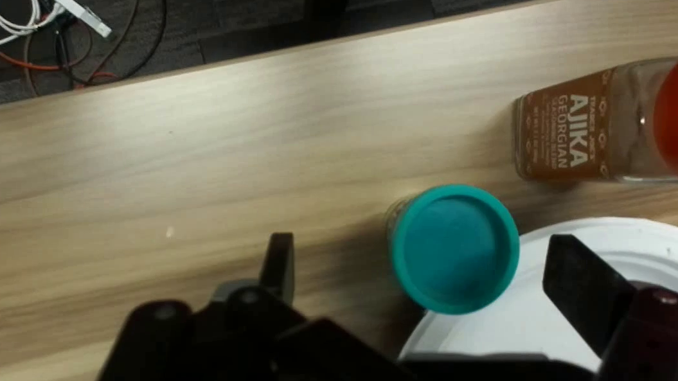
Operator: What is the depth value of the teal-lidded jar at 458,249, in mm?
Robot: 187 millimetres
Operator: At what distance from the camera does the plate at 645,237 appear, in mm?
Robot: 225 millimetres
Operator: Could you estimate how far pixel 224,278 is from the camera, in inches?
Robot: 9.0 inches
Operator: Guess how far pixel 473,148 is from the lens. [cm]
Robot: 23.8 centimetres
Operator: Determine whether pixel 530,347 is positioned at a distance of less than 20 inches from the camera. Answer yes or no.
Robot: yes
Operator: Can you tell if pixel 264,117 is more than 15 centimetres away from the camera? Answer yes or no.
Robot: yes
